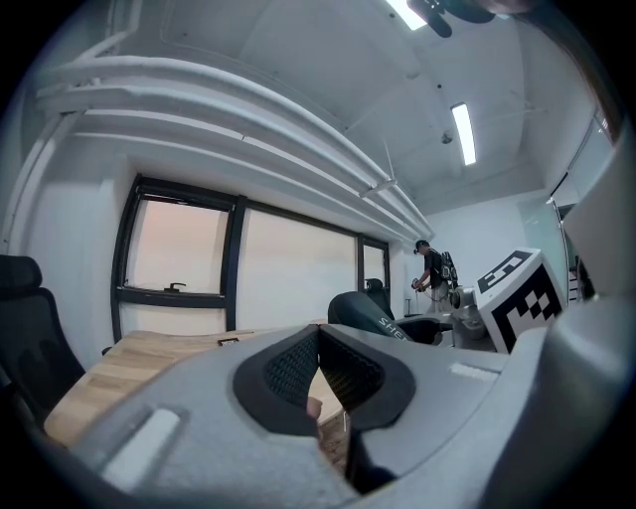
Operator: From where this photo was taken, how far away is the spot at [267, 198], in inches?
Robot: Close to 51 inches.
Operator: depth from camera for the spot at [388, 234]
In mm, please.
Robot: Roughly 2327 millimeters from the viewpoint.
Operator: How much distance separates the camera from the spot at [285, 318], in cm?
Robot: Estimated at 143 centimeters.
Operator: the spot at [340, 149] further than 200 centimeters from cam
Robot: no
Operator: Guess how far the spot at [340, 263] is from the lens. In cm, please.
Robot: 201 centimeters from the camera.
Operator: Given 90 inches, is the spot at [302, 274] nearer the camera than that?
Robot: yes
